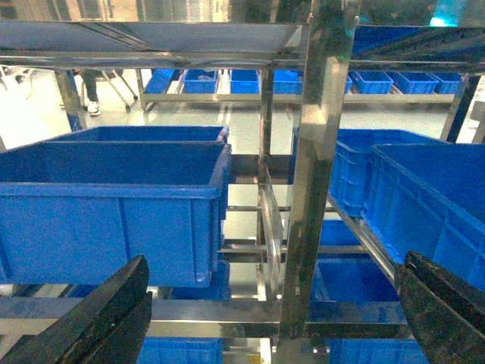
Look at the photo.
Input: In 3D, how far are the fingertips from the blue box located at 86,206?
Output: That's about 16.1 inches.
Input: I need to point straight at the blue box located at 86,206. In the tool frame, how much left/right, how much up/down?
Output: Go 9.3 inches left and 6.7 inches down.
